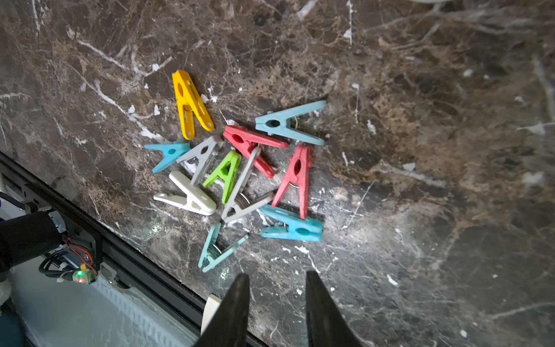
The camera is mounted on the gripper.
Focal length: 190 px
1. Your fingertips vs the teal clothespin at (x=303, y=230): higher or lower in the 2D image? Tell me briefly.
The fingertips are lower in the 2D image.
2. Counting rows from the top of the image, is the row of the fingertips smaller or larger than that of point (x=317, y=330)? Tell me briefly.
The row number is smaller for the fingertips.
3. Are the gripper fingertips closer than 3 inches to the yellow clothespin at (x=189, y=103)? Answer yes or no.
No
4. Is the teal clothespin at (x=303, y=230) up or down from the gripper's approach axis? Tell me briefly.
The gripper should go down.
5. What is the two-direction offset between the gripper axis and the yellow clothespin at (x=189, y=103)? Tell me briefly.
Go 3.1 inches left and 2.4 inches up.
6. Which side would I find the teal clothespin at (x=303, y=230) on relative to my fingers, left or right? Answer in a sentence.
To reach the teal clothespin at (x=303, y=230), the hand has to go right.
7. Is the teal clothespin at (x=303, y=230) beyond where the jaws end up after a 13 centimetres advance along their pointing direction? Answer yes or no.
No
